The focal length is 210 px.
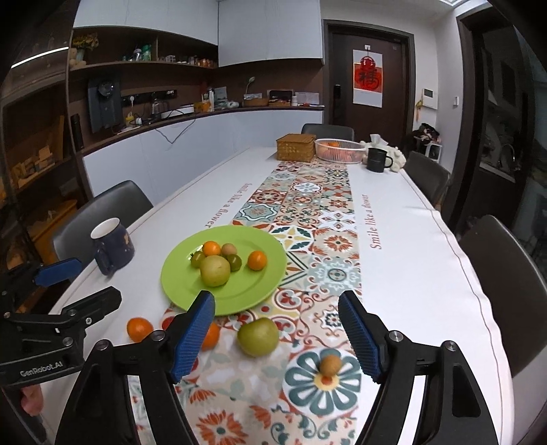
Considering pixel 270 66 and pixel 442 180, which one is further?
pixel 270 66

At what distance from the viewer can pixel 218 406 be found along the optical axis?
0.17m

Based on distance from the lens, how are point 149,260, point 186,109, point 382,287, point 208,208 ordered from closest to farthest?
point 382,287, point 149,260, point 208,208, point 186,109

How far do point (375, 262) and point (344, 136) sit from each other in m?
1.15

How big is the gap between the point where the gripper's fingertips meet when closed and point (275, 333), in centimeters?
12.1

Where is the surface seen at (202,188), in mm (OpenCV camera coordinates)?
(-258, -166, 690)

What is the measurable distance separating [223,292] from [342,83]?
7.929ft

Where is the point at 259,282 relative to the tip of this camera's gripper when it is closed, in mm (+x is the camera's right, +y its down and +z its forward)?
(-28, 36, 192)

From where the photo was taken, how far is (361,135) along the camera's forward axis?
2075mm

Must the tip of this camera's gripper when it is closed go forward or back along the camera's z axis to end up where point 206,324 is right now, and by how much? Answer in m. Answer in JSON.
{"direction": "back", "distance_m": 0.027}

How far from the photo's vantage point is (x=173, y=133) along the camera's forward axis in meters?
1.16

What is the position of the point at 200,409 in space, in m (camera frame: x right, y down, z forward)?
(-0.088, 0.198, 0.168)

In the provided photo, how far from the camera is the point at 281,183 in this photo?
0.69m

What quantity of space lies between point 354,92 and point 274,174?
189.5 centimetres

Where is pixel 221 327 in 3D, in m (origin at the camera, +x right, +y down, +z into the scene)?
(-0.077, 0.127, 0.268)

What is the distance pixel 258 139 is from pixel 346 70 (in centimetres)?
128.1

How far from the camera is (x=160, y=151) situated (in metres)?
1.10

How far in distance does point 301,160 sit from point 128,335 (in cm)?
90.2

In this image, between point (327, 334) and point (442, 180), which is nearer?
point (327, 334)

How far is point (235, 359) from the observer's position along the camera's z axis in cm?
22.9

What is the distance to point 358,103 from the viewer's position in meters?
1.87

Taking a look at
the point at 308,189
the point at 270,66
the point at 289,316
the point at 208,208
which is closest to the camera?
the point at 289,316

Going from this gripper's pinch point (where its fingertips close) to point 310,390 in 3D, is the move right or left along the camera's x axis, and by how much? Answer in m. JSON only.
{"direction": "right", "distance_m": 0.037}

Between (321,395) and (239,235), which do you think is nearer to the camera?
(321,395)

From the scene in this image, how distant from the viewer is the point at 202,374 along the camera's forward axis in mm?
208

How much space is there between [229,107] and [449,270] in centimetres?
222.8

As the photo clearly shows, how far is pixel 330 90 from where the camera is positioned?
1.80 meters
